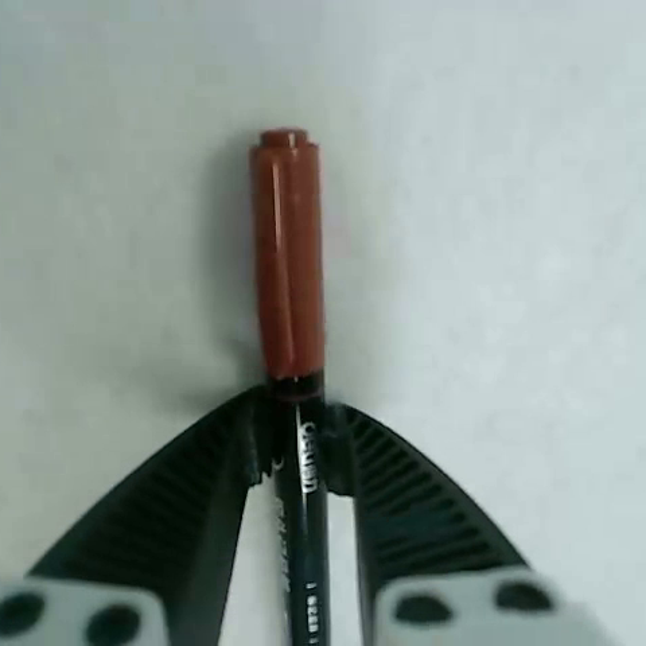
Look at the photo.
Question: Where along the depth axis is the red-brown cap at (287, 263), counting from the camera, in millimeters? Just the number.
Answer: 123

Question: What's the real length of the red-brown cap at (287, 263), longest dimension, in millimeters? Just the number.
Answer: 50

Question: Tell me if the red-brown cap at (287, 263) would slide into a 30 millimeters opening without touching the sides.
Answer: yes

